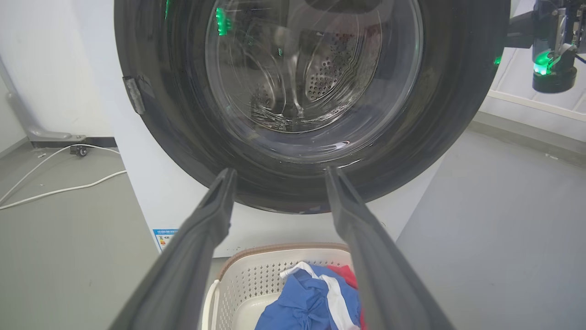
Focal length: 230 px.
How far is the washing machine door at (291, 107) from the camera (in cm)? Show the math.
Actual span ≈ 47.9 cm
Endpoints: (133, 107), (479, 107)
Span in pixels = 479 − 133 = 346 px
Distance = focal length × actual span / span in pixels = 230 × 47.9 / 346 = 31.8 cm
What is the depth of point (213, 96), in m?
0.338
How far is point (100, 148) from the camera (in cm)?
95.4
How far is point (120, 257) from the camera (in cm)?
56.2
